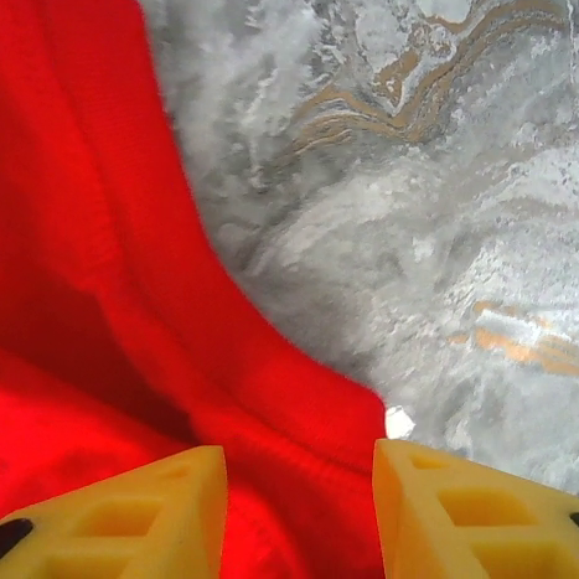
pre-approach end effector alignment for the red cloth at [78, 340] ... left by 5.1 cm and up by 1.2 cm
the red cloth along-axis offset from the fingertips ... 2.6 cm
